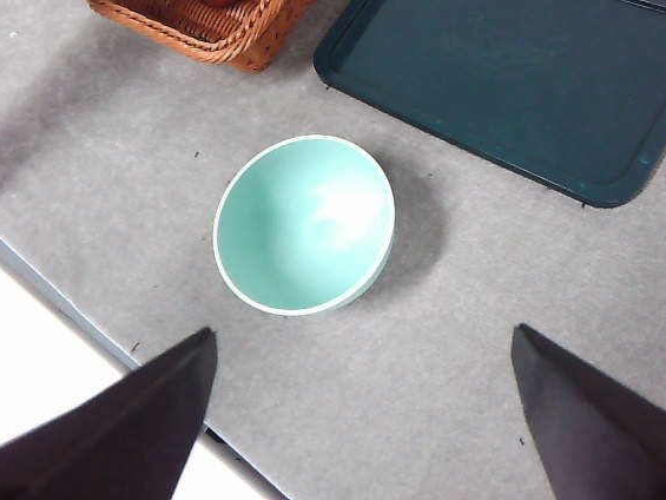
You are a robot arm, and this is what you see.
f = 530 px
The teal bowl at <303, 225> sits 267 millimetres from the gripper's fingertips.
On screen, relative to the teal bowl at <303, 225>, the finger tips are lower.
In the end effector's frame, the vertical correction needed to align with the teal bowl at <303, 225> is 74 millimetres down.
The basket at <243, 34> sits 329 millimetres from the gripper's fingertips.
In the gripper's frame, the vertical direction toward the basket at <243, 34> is up.
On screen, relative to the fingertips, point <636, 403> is lower.
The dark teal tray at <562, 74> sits 318 millimetres from the gripper's fingertips.
